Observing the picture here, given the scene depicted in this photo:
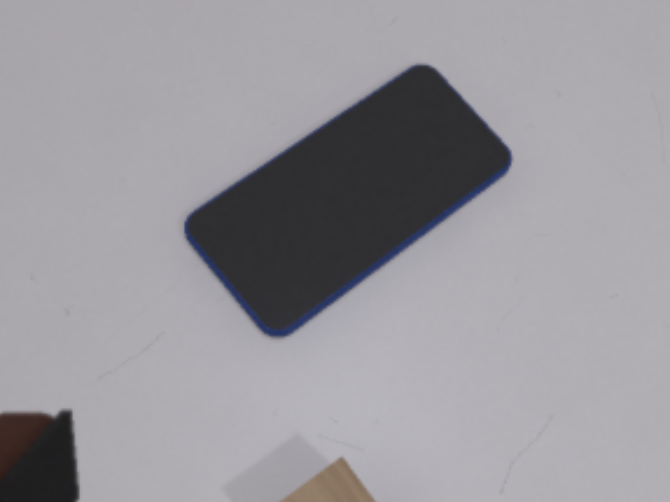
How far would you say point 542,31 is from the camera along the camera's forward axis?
52.9 centimetres

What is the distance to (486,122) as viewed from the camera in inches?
19.93

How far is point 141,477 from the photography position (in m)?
0.433

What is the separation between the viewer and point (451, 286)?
0.471m

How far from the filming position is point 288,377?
17.77 inches

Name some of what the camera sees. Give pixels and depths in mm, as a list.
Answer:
- phone (346,199): 477 mm

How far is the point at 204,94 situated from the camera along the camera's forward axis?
50.5cm
